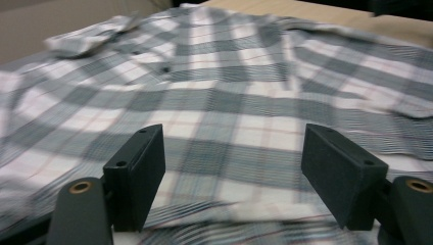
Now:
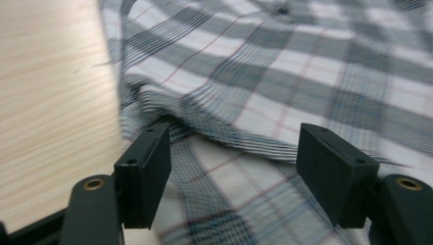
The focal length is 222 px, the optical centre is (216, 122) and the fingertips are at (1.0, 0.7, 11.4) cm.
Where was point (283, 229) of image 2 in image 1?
out of view
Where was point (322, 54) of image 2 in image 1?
[186, 108]
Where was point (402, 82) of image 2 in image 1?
[248, 119]
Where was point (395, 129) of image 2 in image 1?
[236, 167]
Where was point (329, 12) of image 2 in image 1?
[204, 62]
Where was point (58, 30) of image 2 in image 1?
out of view
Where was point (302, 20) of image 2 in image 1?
[180, 76]
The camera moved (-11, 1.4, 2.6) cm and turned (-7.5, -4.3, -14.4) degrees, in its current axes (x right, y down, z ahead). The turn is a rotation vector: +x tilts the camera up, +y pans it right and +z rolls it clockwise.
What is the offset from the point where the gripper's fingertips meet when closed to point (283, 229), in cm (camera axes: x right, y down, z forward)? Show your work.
Match in image 1: out of view, so can't triangulate
Estimated depth ≈ 12.2 cm
Right of the camera = (x − centre x) × depth ÷ focal length = (283 − 216) × 12.2 ÷ 222 = 3.7 cm
Down from the camera = (y − centre y) × depth ÷ focal length = (229 − 122) × 12.2 ÷ 222 = 5.9 cm
From the fingertips = (right, down, depth) − fingertips = (3.7, 5.9, 12.2) − (1.0, 0.7, 11.4) = (2.7, 5.2, 0.8) cm
Is that point where the fingertips would close? no
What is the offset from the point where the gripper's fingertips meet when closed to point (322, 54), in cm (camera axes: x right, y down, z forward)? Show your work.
Match in image 1: (186, 108)
Lens distortion: small
With the camera's turn undone = (186, 108) rotated by (7.5, 4.3, 14.4) degrees = (210, 74)
Parallax in x = 210 − 322 = -112 px
Pixels from centre = 210 − 216 = -6 px
Depth = (focal length × move right − pixels from centre × move ahead) ÷ parallax = (222 × (-11) − (-6) × 2.6) ÷ (-112) = (-2442 − (-15.6)) ÷ (-112) = -2426.4 ÷ (-112) = 21.7 cm
Right of the camera = (x − centre x) × depth ÷ focal length = (322 − 216) × 21.7 ÷ 222 = 10.4 cm
Down from the camera = (y − centre y) × depth ÷ focal length = (54 − 122) × 21.7 ÷ 222 = -6.6 cm
From the fingertips = (right, down, depth) − fingertips = (10.4, -6.6, 21.7) − (1.0, 0.7, 11.4) = (9.4, -7.3, 10.3) cm
Is that point where the fingertips would close? no
